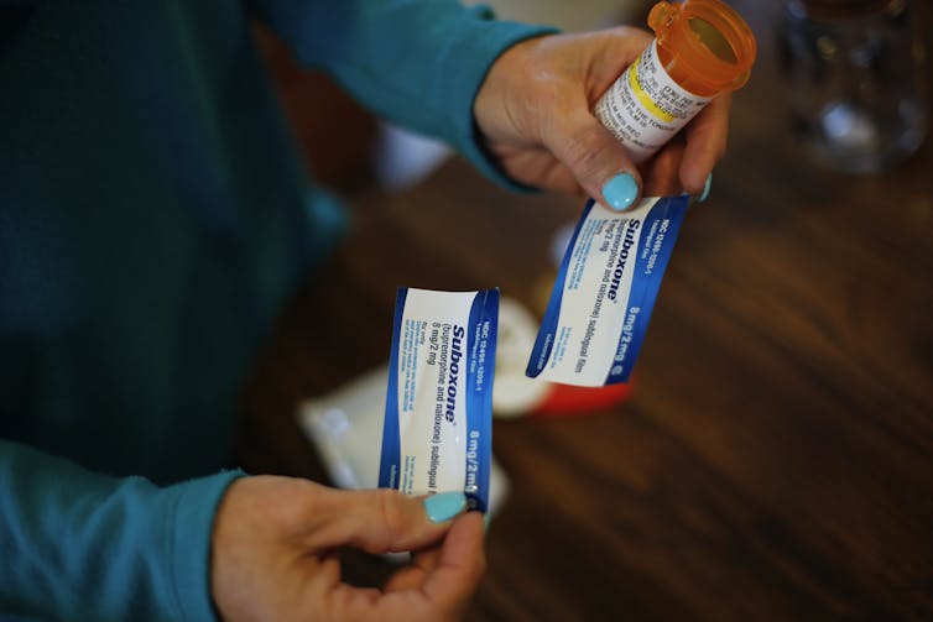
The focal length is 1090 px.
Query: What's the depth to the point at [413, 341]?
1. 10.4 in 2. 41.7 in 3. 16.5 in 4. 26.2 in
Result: 3
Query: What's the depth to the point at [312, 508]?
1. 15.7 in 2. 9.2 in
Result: 1
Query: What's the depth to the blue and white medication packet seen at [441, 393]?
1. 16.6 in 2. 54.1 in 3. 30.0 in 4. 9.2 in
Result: 1
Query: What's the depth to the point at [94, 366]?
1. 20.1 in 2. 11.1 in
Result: 1
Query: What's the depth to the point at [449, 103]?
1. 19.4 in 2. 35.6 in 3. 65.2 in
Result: 1
